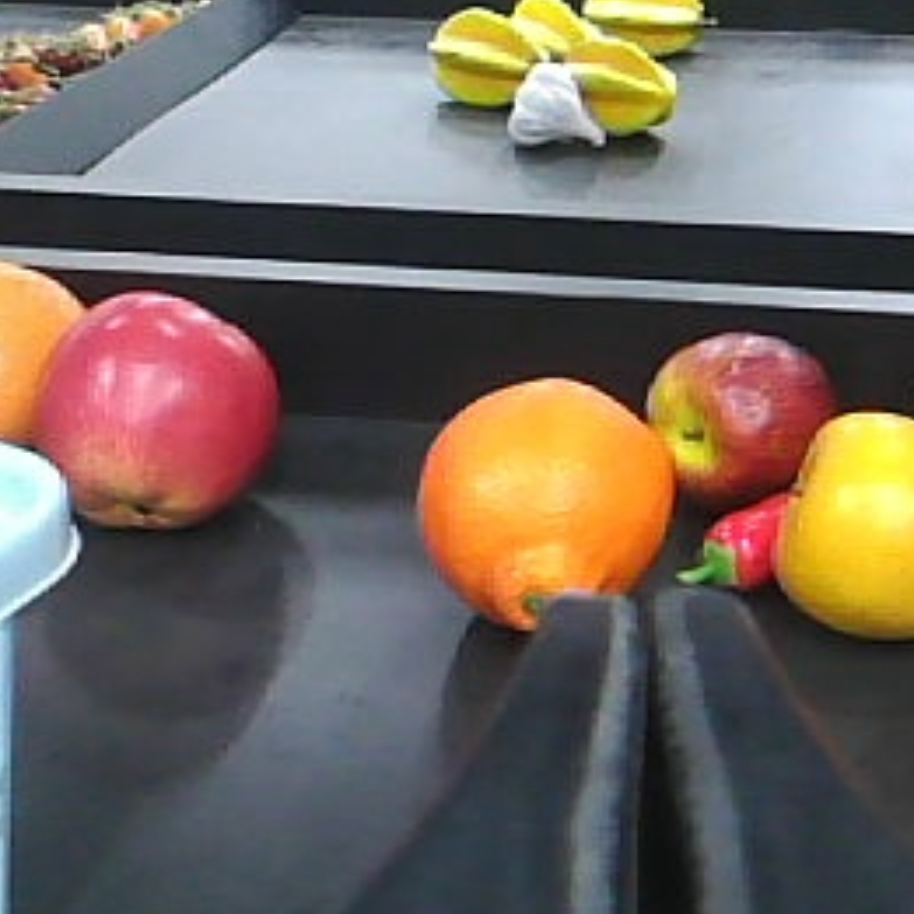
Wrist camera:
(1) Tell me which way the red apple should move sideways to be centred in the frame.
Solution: right
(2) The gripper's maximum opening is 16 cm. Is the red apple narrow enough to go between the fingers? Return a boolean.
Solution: true
